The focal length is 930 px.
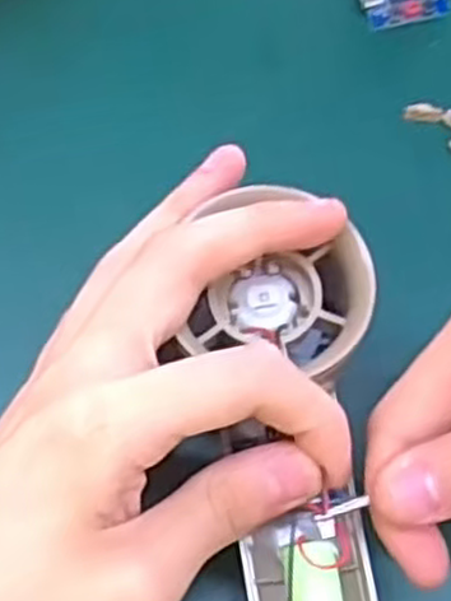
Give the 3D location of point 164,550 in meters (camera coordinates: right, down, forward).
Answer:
(-0.015, 0.061, 0.222)

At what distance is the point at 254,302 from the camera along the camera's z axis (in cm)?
26.4

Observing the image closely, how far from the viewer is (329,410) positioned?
9.47 inches

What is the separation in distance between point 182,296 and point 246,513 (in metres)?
0.059

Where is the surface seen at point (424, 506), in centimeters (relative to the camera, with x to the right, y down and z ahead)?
(5.1, 5.2, 23.4)

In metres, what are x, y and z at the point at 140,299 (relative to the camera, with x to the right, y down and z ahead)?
(-0.022, 0.000, 0.239)

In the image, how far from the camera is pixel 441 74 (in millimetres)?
350

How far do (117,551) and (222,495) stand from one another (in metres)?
0.032

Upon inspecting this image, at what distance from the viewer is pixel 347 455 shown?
24.1 cm

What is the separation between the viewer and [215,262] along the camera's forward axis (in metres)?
0.245

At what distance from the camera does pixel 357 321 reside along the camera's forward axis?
25.4 cm

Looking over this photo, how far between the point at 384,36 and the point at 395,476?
185mm

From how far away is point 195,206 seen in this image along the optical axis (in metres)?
0.264

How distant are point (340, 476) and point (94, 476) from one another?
0.066 m

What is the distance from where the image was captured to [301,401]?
0.765 ft

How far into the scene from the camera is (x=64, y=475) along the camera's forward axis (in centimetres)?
21.8
